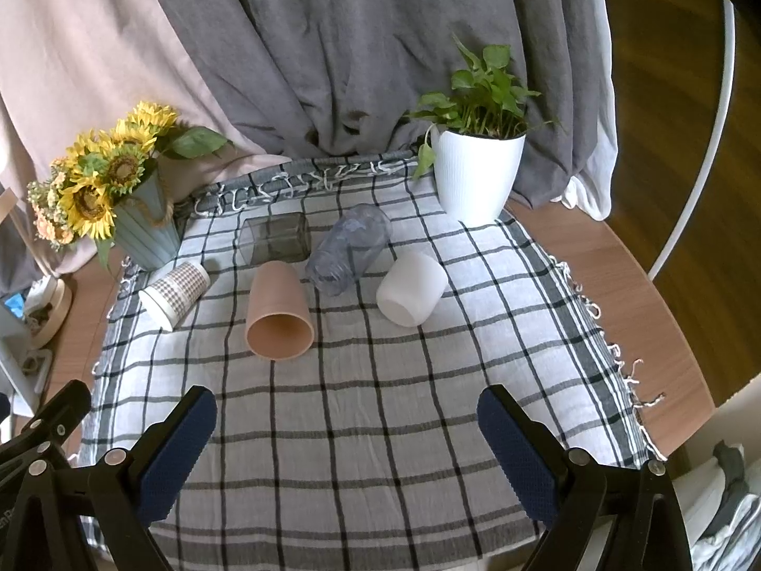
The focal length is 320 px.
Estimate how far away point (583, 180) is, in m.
0.454
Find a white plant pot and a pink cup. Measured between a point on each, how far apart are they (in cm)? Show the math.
White plant pot: pixel (478, 180), depth ~ 40.1 cm
Pink cup: pixel (279, 311), depth ~ 31.8 cm
Difference in the image plane ~ 30.6 cm
Depth difference = 40.1 - 31.8 = 8.3 cm
Straight-line distance = sqrt(difference in the image plane**2 + depth difference**2) = sqrt(30.6**2 + 8.3**2) = 31.7 cm
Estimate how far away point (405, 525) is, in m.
0.237
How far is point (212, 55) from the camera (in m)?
0.380
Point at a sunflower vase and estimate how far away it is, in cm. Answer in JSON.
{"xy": [145, 240], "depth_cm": 45.9}
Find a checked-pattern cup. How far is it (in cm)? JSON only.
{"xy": [177, 292], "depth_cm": 39.8}
